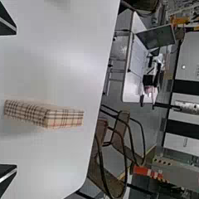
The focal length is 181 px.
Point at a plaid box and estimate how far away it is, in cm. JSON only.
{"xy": [45, 114], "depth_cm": 27.4}
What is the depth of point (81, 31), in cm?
48.7
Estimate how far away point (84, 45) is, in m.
0.511
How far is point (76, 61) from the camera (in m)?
0.488
